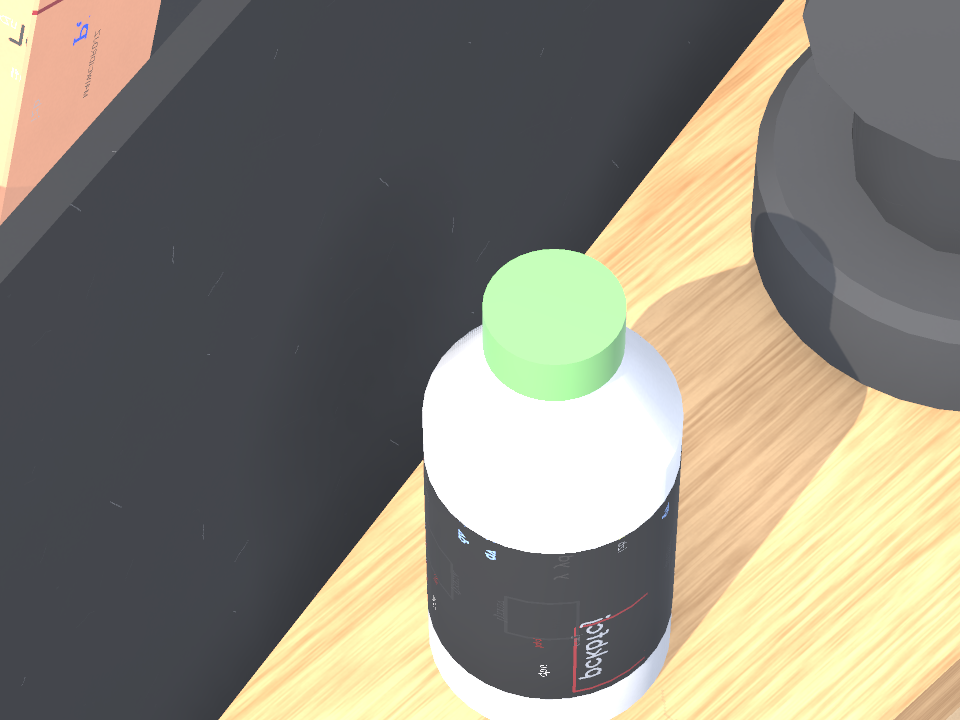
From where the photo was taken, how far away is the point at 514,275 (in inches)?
33.87

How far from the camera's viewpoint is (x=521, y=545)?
0.880 meters

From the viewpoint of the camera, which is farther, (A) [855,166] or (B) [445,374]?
(A) [855,166]

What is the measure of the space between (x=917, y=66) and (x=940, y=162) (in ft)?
0.172

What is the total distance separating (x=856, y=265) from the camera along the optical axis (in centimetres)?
97.5

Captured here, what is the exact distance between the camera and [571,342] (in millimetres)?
850

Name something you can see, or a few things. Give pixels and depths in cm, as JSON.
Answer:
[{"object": "bottle", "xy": [551, 498], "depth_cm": 86.8}]

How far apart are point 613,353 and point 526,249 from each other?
0.131 metres

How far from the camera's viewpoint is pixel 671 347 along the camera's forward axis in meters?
1.005

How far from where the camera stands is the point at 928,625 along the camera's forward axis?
3.143 ft

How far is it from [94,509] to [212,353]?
0.138 ft

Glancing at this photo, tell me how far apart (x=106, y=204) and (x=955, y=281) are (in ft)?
0.902

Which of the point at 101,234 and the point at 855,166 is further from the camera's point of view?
the point at 855,166

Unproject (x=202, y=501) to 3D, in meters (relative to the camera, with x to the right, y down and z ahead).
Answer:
(-0.059, 0.030, 0.875)

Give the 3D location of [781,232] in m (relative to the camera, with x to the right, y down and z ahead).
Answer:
(0.072, -0.031, 0.985)

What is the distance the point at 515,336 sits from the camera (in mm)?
851

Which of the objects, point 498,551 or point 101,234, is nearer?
point 101,234

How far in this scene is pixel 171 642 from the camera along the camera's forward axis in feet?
2.941
